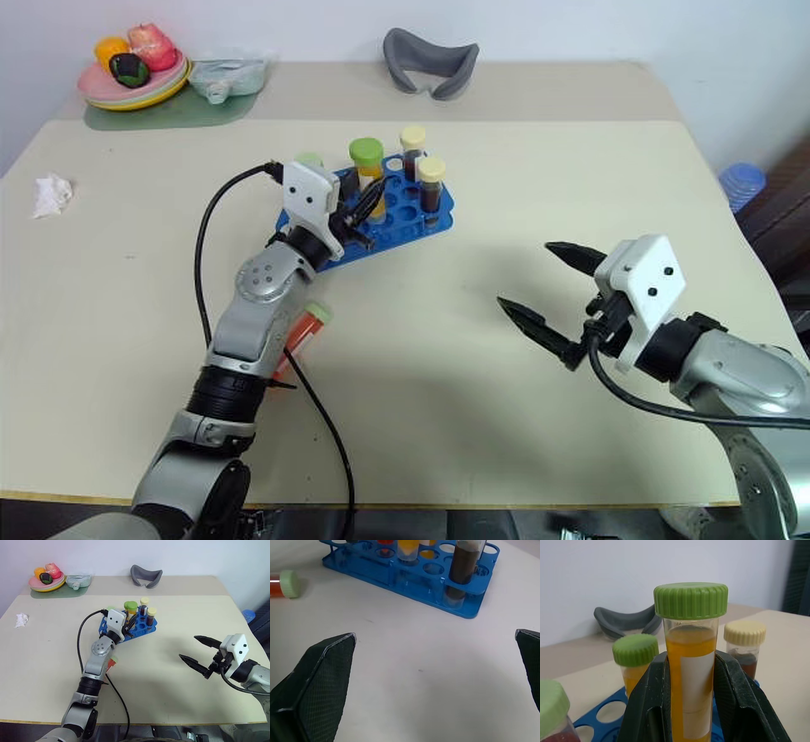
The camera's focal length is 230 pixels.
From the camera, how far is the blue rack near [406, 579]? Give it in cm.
32.1 centimeters
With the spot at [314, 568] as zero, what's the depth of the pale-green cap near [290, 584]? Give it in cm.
-6.2 centimeters
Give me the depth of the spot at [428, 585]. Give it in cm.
31.4 centimeters
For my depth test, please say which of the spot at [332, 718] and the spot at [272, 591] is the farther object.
the spot at [272, 591]
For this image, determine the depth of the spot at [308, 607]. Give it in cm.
28.5 centimeters
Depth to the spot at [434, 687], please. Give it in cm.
22.9 centimeters
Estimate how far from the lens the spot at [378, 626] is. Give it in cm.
27.5 centimeters
